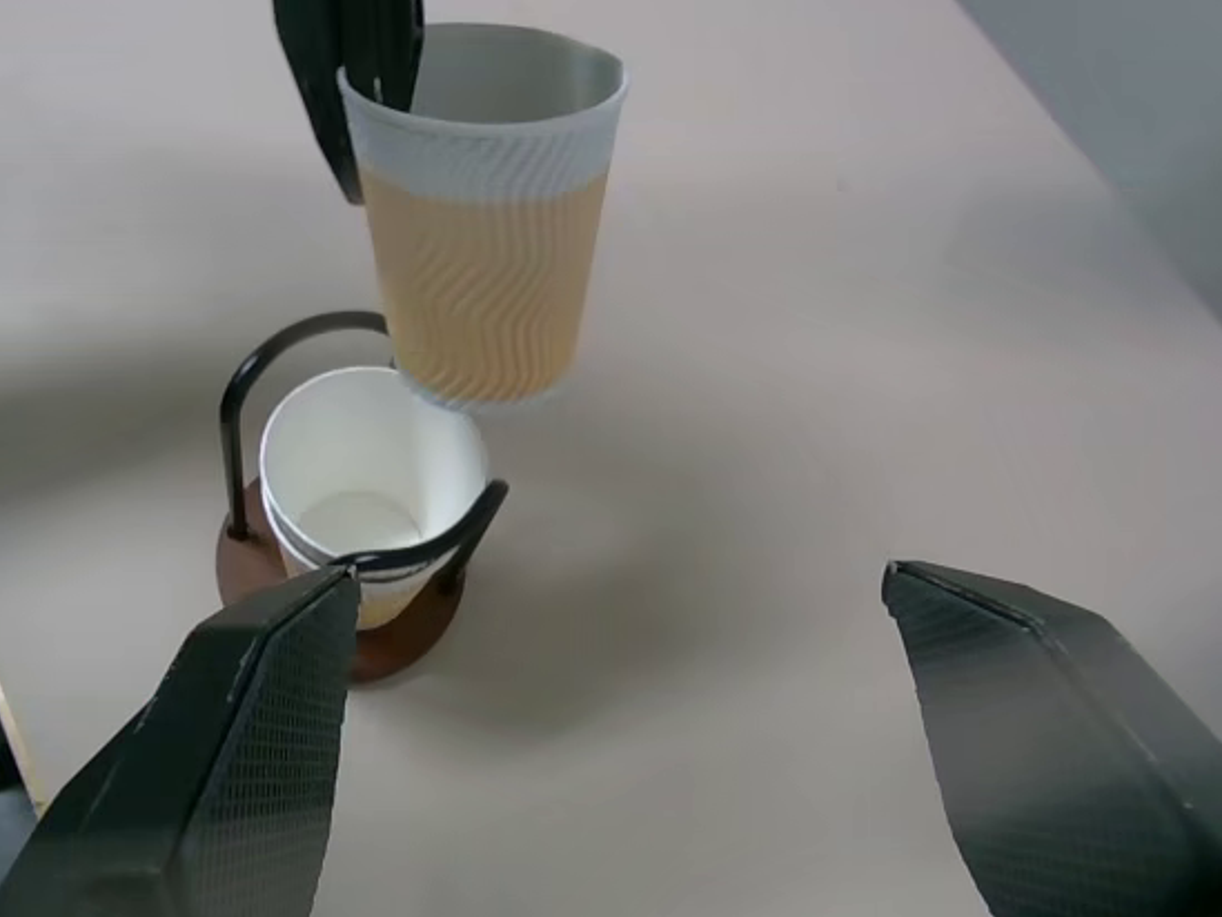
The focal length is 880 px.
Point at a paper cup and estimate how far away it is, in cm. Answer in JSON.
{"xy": [486, 183], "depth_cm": 19.6}
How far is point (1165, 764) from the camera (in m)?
0.06
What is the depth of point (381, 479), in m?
0.34
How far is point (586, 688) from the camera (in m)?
0.38
